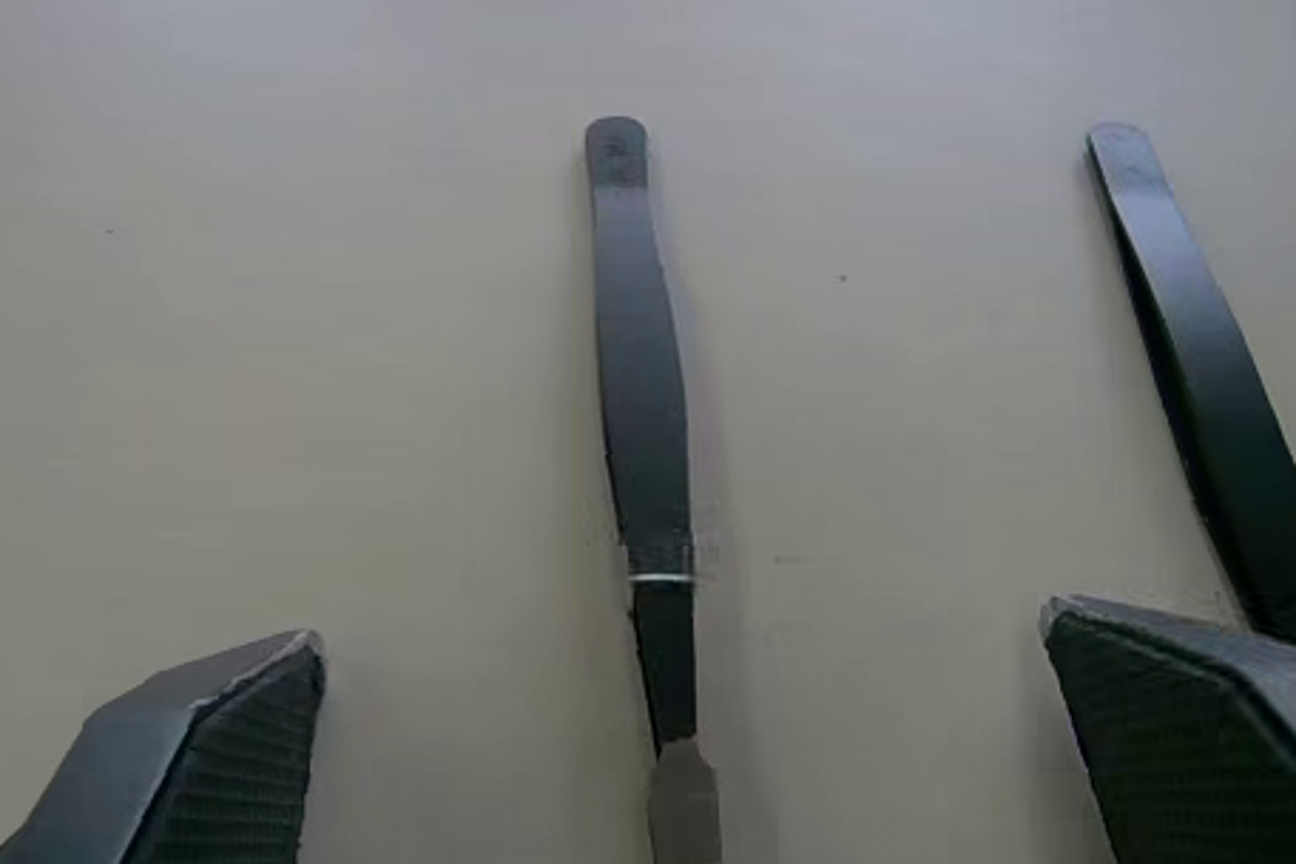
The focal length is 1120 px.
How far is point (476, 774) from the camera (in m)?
0.10
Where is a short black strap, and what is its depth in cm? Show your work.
Position in the image: (1223, 424)
Endpoints: (1167, 411), (1260, 378)
Span in the image = sqrt((1260 - 1167)**2 + (411 - 378)**2) = 99 px
Real span ~ 1.1 cm
Distance = focal length * real span / span in the image = 1120 * 1.1 / 99 = 12.4 cm
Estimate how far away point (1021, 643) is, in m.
0.11
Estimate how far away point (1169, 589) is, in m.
0.12
